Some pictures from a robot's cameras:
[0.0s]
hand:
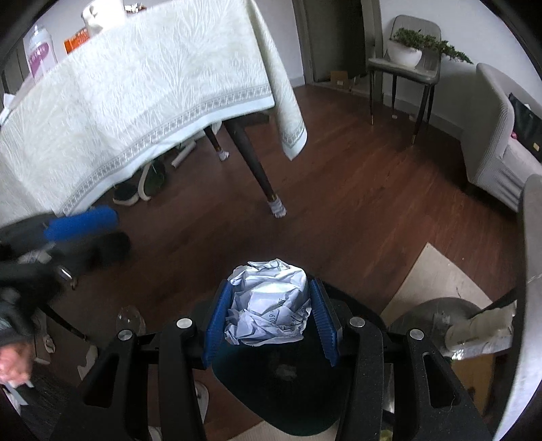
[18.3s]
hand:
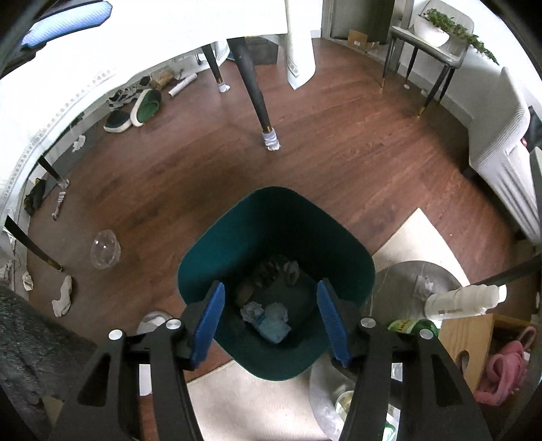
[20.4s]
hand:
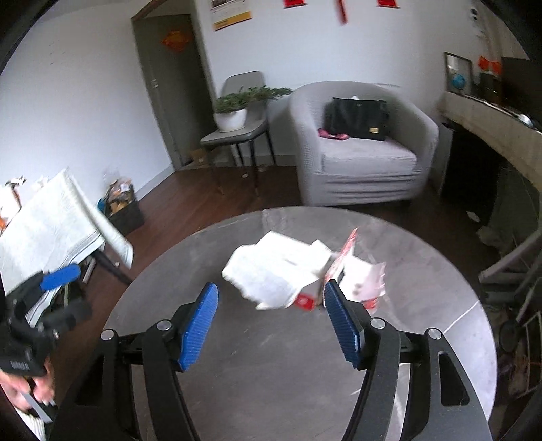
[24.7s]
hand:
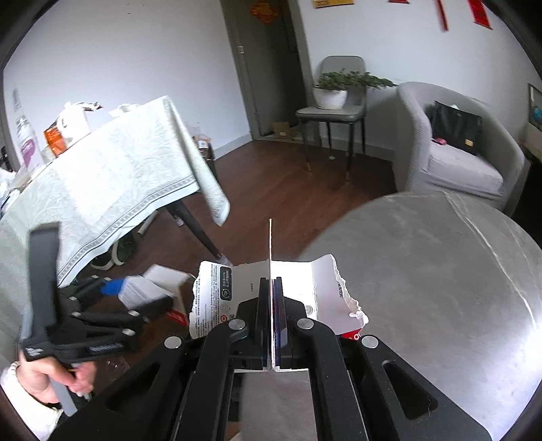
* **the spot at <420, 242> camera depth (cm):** 19.0
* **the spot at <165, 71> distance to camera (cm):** 120.5
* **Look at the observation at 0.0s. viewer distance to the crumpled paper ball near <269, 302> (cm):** 11.0
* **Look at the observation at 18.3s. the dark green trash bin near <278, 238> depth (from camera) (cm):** 45.8
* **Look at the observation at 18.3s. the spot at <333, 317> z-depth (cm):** 8.1
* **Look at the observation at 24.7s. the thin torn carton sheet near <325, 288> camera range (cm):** 12.2
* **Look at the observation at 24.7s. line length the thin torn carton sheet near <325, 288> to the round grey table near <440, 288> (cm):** 13.4
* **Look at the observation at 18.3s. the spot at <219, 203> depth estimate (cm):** 62.0
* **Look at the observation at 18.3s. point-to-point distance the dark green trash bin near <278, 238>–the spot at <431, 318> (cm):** 39.8
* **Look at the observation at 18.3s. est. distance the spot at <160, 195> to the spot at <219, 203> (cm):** 22.9
